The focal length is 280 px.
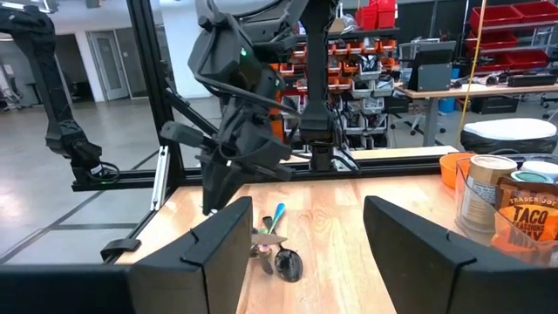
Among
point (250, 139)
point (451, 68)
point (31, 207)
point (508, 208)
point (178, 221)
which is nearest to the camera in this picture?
point (250, 139)

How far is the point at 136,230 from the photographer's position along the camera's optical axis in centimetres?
52.0

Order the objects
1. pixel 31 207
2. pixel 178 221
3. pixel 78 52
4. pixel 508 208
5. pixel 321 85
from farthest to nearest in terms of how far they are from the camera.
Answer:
pixel 78 52 → pixel 31 207 → pixel 321 85 → pixel 178 221 → pixel 508 208

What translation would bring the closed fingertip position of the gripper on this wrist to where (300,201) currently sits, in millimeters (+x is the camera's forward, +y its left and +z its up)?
(472, -31, -67)

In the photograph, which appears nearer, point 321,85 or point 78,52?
point 321,85

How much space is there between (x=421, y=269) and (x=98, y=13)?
231.73 inches

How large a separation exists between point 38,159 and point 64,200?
1697 millimetres

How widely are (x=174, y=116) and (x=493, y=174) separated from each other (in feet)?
2.52

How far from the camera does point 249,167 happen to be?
34.6cm

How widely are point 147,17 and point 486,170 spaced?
660mm

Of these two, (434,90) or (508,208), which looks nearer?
(508,208)

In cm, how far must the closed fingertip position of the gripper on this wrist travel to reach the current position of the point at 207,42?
25.2

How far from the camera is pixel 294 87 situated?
221.5 cm

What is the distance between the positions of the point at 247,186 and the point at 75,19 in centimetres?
557.2

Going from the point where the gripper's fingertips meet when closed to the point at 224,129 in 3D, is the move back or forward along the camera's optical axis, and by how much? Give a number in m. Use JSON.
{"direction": "forward", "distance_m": 0.232}

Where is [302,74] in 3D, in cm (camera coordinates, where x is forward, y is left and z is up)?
(217.0, -17.6, 65.1)

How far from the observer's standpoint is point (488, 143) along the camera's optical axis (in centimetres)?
155.0

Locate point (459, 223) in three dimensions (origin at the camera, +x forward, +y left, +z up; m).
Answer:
(0.462, -0.295, -0.106)

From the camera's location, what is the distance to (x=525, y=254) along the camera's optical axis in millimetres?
353

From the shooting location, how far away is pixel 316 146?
660mm

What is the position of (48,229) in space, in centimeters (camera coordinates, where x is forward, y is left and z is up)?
(206.9, 171.3, -52.1)

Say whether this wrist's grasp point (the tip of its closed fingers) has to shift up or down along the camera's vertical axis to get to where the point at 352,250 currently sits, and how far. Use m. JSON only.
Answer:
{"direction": "down", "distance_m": 0.121}

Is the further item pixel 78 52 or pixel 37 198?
pixel 78 52

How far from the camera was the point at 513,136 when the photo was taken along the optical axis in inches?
58.84

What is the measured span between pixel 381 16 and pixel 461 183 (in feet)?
5.99

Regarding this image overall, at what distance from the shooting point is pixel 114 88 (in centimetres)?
505.9

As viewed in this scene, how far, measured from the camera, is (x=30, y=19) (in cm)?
56.8
